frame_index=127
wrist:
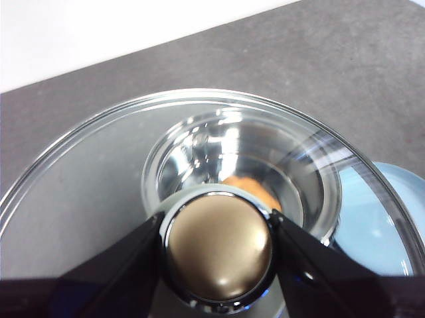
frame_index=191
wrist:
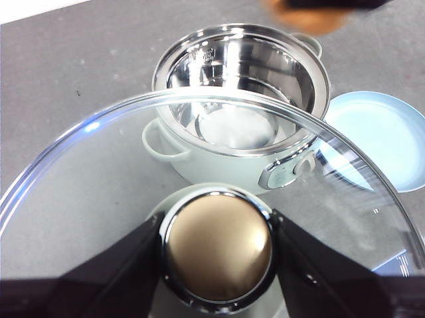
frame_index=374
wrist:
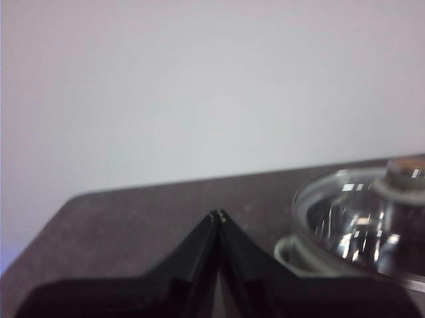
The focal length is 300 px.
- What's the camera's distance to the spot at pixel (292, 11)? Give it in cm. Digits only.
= 71
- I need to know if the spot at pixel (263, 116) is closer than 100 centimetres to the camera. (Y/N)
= Y
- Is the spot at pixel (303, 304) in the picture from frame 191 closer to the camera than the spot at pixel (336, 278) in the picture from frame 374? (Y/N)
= N
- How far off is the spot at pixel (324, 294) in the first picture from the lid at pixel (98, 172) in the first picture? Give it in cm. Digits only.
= 15
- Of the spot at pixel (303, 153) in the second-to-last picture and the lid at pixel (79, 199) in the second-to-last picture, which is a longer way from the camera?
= lid at pixel (79, 199) in the second-to-last picture
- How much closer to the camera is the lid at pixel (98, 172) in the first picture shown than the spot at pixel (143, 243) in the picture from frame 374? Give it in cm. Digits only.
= 38
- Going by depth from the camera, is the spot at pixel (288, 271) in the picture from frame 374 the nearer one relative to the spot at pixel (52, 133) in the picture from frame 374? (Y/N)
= Y
